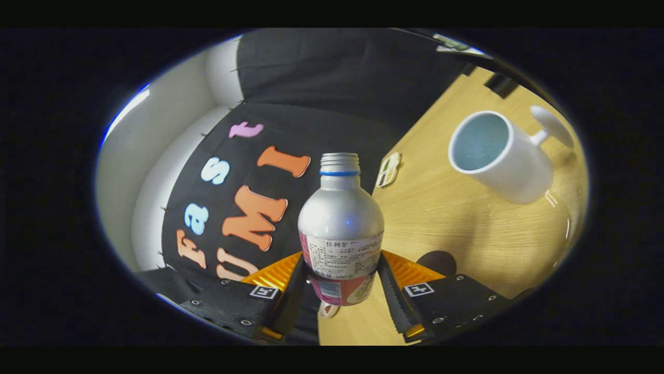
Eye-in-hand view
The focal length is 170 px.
Query: How wide does the bottle measure?
A: 3.9 cm
B: 2.7 cm
C: 1.9 cm
D: 5.7 cm
Result: D
Query: Which lies at the greater depth: the bottle or the desk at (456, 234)?
A: the desk
B: the bottle
Result: A
